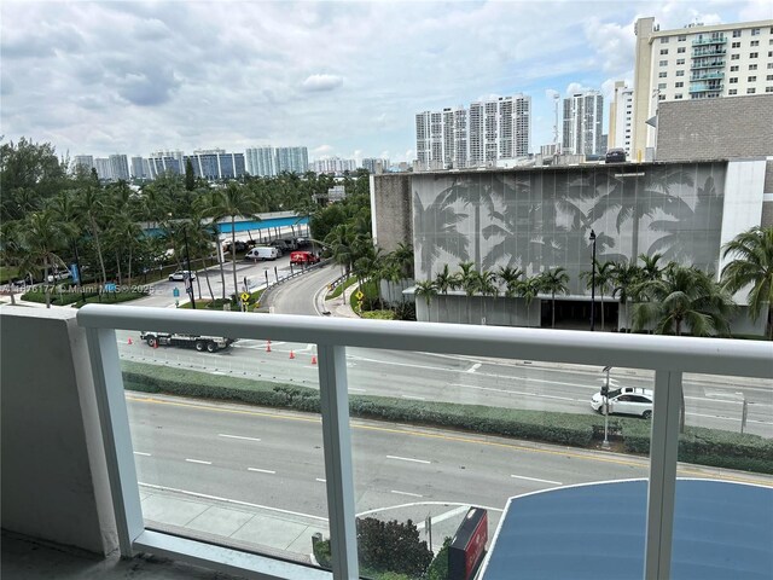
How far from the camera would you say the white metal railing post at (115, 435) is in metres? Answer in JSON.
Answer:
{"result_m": 3.0}
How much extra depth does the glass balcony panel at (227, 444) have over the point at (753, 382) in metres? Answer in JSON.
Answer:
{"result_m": 0.8}
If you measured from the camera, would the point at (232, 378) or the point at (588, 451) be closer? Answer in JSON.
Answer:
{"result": "point at (588, 451)"}
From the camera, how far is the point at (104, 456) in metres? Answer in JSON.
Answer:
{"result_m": 3.1}
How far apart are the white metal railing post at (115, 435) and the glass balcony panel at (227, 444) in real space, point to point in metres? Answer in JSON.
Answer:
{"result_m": 0.6}
